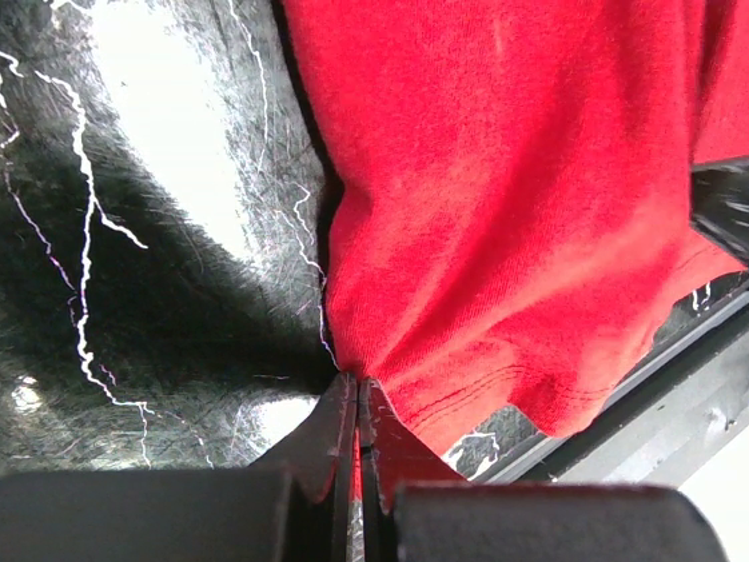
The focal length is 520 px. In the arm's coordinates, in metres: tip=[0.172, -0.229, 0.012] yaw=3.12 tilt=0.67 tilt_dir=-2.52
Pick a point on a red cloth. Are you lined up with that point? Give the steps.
Red cloth: pixel (516, 140)
Spot straight below the gripper: (349, 383)
Error right in the image ≈ 0.047 m
Error up in the image ≈ 0.066 m
Image right, in the arm's axes = (cos(yaw), sin(yaw)) = (cos(3.12), sin(3.12)) = (-1.000, 0.022)
Image up, in the arm's axes = (-sin(yaw), cos(yaw)) = (-0.022, -1.000)
Move = error right × image right + error up × image up = 0.047 × (-1.000, 0.022) + 0.066 × (-0.022, -1.000) = (-0.048, -0.065) m
New position = tip + move = (0.172, -0.229) + (-0.048, -0.065) = (0.124, -0.294) m
Distance to move = √((-0.048)² + (-0.065)²) = 0.081 m
Lined up (within 0.02 m)? 0.081 ≥ 0.02, so no
